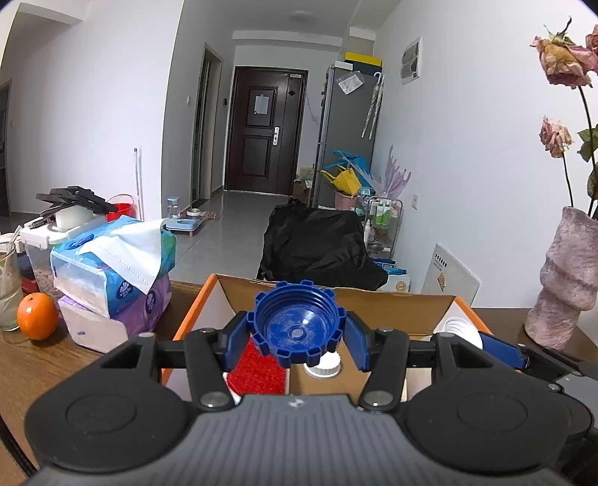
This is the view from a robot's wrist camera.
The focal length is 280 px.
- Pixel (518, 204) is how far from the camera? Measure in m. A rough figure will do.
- That's 0.75 meters.
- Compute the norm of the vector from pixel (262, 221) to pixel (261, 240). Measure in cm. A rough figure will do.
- Roughly 58 centimeters in a straight line.
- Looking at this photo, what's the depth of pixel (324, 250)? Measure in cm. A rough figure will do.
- 141 centimeters.
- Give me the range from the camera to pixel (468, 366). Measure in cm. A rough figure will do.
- Roughly 8 centimeters from the viewpoint.
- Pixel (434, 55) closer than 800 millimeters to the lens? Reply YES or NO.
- NO
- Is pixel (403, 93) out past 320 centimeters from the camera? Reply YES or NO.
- NO
